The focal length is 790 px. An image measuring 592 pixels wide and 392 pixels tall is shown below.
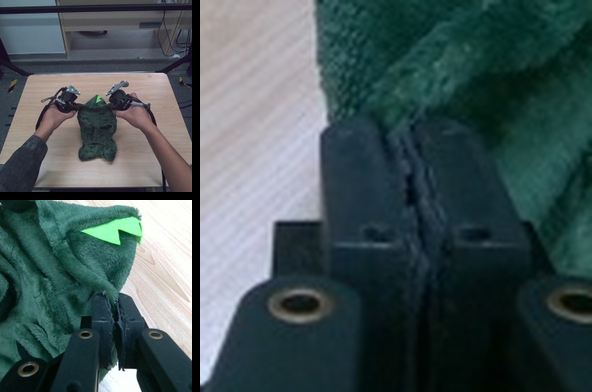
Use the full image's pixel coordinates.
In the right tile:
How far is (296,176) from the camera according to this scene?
225 millimetres

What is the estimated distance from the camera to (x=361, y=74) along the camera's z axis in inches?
4.38

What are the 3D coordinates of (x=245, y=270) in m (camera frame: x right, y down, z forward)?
(-0.042, 0.020, 0.215)

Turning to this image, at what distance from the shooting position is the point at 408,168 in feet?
0.319

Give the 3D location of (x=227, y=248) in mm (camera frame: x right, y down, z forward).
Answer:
(-47, 14, 216)

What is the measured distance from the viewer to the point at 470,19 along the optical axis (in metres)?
0.105

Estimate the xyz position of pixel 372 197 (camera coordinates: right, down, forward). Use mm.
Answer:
(-3, 0, 87)

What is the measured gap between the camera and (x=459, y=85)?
110mm

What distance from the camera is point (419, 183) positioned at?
0.093 metres

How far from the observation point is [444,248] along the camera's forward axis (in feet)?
0.265

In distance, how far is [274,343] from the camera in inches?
2.68

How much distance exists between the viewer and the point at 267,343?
0.223 ft
